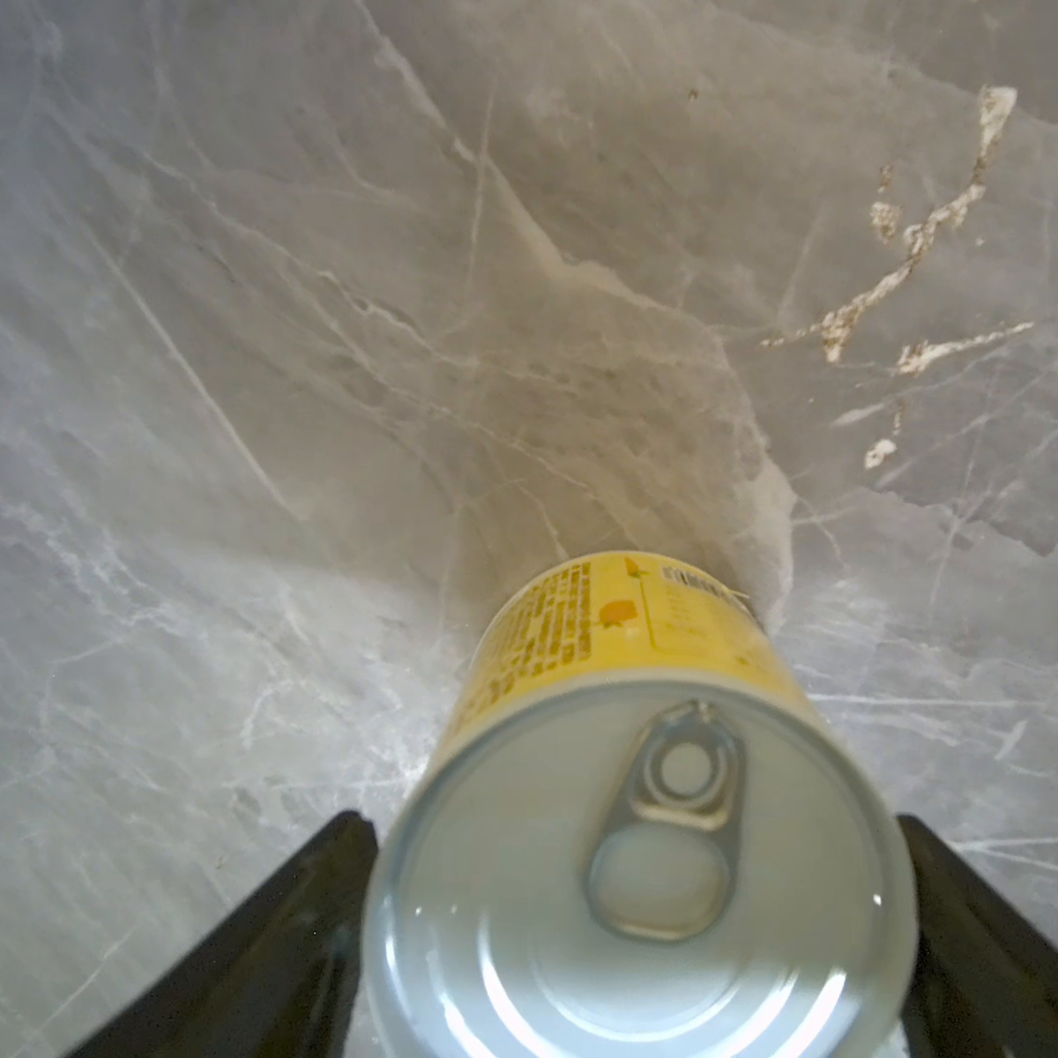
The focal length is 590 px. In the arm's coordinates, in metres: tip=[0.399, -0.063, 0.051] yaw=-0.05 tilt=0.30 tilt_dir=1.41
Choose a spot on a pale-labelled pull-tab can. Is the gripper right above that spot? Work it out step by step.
Pale-labelled pull-tab can: pixel (667, 839)
Where the gripper would land: (616, 847)
Error right in the picture ≈ 0.006 m
Error up in the picture ≈ 0.013 m
Picture right, in the arm's axes = (cos(yaw), sin(yaw)) = (cos(-0.05), sin(-0.05)) = (0.999, -0.050)
Picture up, in the arm's axes = (-sin(yaw), cos(yaw)) = (0.050, 0.999)
Move = error right × picture right + error up × picture up = 0.006 × (0.999, -0.050) + 0.013 × (0.050, 0.999) = (0.007, 0.013) m
New position = tip + move = (0.399, -0.063) + (0.007, 0.013) = (0.406, -0.050) m
Distance to move = √(0.007² + 0.013²) = 0.015 m
Lined up (within 0.02 m)? 0.015 < 0.02, so yes
